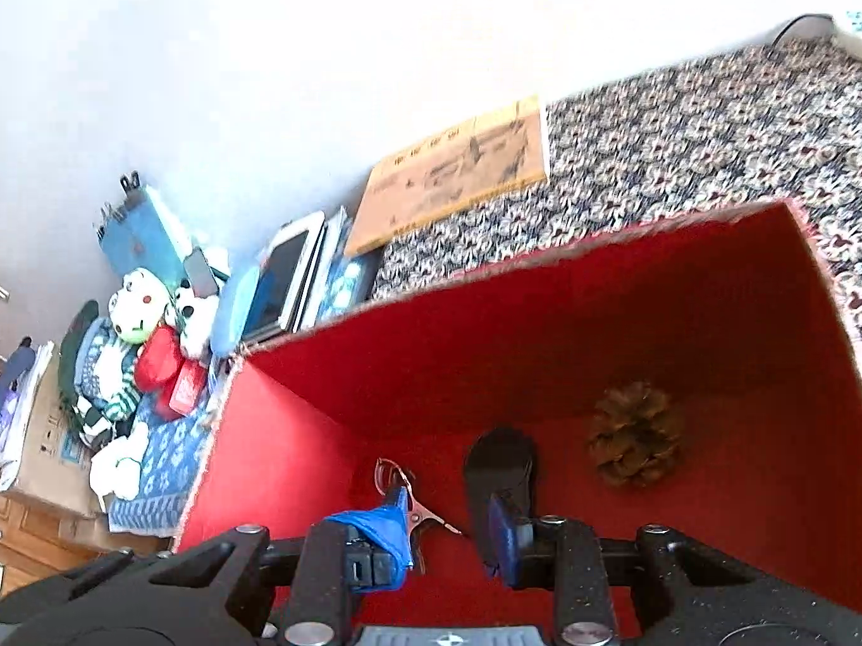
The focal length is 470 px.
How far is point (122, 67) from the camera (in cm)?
44.5
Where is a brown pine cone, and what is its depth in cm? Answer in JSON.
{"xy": [636, 424], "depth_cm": 20.6}
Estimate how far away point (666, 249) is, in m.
0.150
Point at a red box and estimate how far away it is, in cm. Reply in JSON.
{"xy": [713, 307], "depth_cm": 16.8}
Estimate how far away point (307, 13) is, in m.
0.406
